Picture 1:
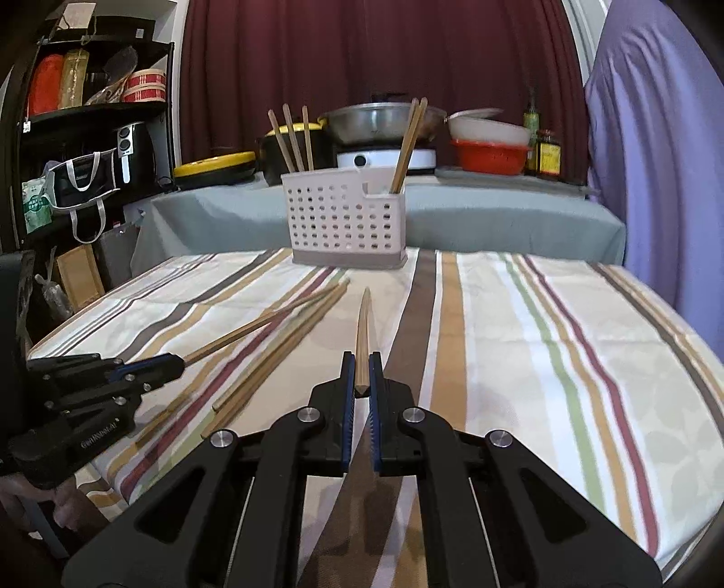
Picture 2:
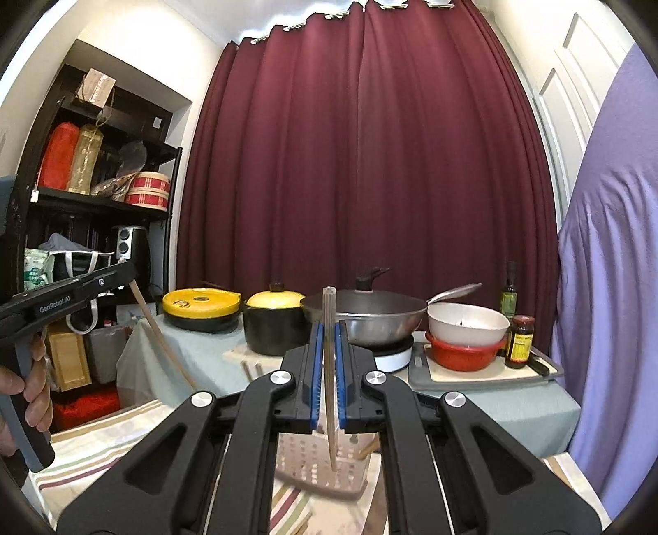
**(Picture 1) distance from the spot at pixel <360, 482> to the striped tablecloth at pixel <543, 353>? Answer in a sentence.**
I'd say 183 millimetres.

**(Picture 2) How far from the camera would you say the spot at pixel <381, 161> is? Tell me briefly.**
Somewhere near 931 millimetres.

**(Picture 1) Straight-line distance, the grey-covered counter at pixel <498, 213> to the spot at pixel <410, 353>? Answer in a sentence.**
My estimate is 379 millimetres.

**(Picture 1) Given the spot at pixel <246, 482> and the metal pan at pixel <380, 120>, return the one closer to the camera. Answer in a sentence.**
That's the spot at pixel <246, 482>.

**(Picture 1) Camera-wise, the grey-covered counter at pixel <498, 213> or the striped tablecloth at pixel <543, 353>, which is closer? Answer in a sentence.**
The striped tablecloth is closer to the camera.

